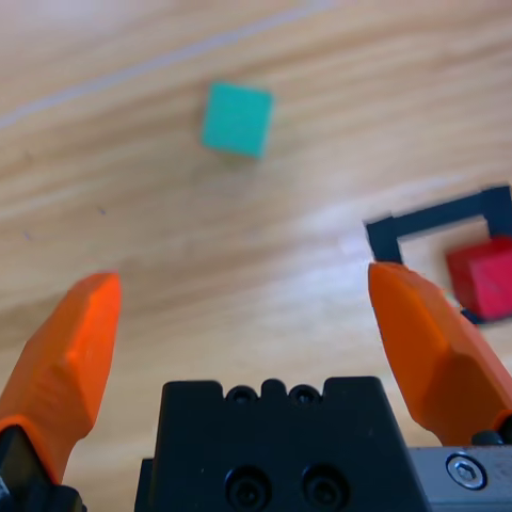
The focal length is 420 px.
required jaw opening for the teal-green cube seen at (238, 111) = 4 centimeters
